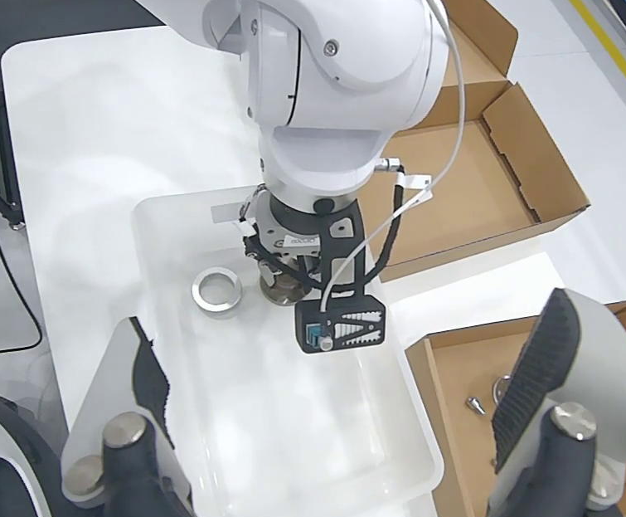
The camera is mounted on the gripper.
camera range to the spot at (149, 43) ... 53.6 centimetres
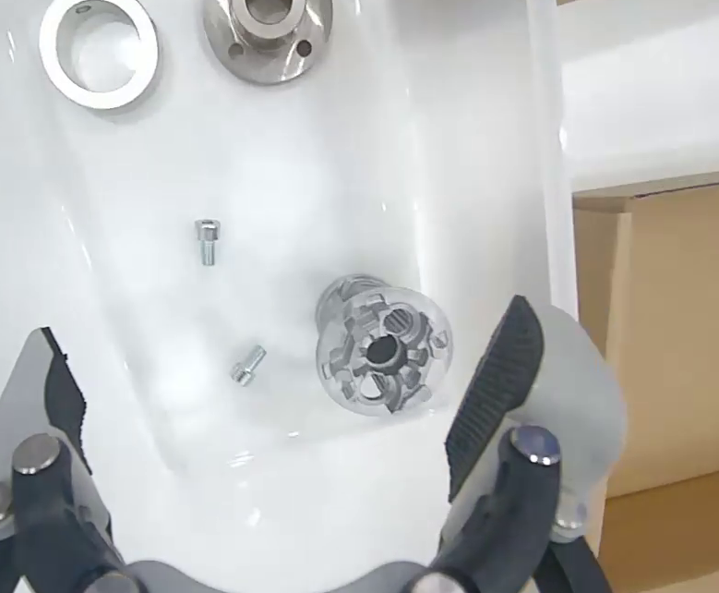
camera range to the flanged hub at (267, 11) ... 18.5 centimetres
